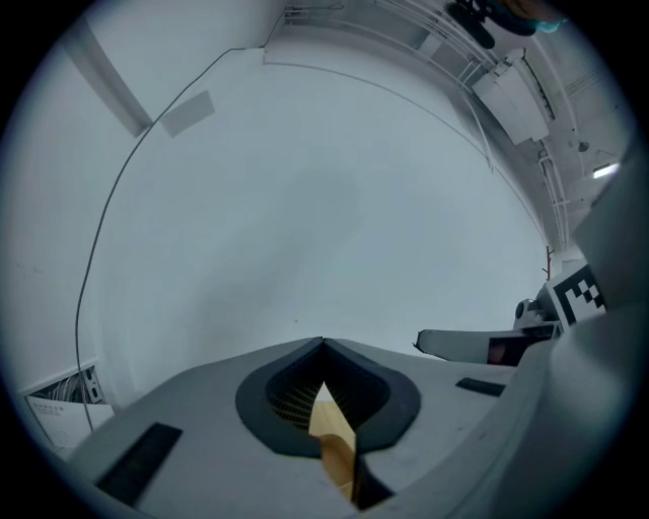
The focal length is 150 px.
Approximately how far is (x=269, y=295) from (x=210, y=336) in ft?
0.635

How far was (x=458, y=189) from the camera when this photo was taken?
0.527 meters

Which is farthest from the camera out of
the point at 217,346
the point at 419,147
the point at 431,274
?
the point at 419,147

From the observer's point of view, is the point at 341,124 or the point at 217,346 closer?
the point at 217,346

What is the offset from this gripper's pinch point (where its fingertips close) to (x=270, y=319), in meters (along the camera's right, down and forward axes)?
(-0.138, 0.093, 0.238)

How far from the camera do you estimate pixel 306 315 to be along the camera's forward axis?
1.197 feet

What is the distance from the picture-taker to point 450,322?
45.1 centimetres

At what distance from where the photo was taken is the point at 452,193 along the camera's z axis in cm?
51.2

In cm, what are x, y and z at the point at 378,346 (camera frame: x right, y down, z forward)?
(15.8, 24.9, 39.2)

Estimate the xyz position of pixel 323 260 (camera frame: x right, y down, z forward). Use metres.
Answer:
(0.000, 0.000, 0.385)

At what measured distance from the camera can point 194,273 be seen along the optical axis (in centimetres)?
31.8

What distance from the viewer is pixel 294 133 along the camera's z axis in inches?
15.77

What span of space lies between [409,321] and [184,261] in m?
0.657

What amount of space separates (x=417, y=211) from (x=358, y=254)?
275 millimetres

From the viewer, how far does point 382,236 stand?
42.3cm

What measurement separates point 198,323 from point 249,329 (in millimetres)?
141

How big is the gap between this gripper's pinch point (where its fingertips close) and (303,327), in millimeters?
283

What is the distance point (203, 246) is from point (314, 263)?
0.289m

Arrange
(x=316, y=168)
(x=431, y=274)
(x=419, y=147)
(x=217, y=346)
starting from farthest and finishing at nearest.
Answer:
(x=419, y=147) → (x=431, y=274) → (x=316, y=168) → (x=217, y=346)

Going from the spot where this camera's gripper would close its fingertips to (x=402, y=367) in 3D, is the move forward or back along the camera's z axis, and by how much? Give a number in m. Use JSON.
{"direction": "back", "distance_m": 0.051}

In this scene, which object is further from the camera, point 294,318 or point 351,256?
point 351,256

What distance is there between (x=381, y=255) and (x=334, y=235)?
0.148m

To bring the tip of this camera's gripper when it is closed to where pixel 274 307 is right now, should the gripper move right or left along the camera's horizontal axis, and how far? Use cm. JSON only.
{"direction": "left", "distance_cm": 12.8}

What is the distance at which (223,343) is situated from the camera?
0.318 metres

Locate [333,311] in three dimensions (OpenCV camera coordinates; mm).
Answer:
(24, 132, 378)

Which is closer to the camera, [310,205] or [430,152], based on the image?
[310,205]

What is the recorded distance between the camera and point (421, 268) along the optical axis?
1.443ft
